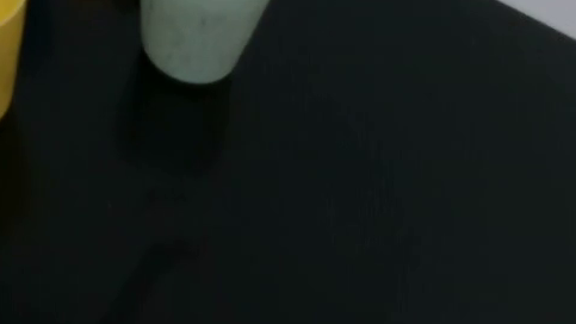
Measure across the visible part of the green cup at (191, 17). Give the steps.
True size ≈ 7.1 cm
Opposite edges: (141, 17), (260, 17)
Size in the image = 260 - 141 = 119 px
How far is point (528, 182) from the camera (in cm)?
51.6
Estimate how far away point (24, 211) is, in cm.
37.6
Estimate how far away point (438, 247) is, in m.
0.459
